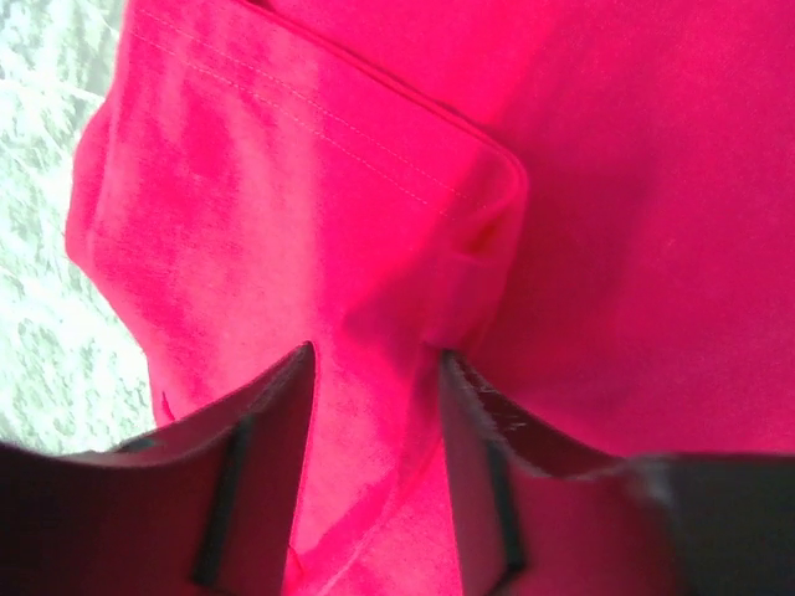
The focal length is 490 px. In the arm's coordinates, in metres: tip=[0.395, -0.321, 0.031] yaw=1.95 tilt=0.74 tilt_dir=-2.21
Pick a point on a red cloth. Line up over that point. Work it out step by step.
Red cloth: at (302, 170)
Where the gripper would land: (392, 347)
Error right in the picture ≈ -0.030 m
Error up in the picture ≈ 0.056 m
Picture right, in the arm's axes = (cos(yaw), sin(yaw)) = (cos(1.95), sin(1.95)) = (-0.370, 0.929)
Picture up, in the arm's axes = (-sin(yaw), cos(yaw)) = (-0.929, -0.370)
Move = error right · picture right + error up · picture up = -0.030 · (-0.370, 0.929) + 0.056 · (-0.929, -0.370) = (-0.041, -0.049) m
New position = tip + move = (0.395, -0.321) + (-0.041, -0.049) = (0.354, -0.370) m
Length of the move = √((-0.041)² + (-0.049)²) = 0.064 m
Already lined up (within 0.02 m)? 0.064 ≥ 0.02, so no
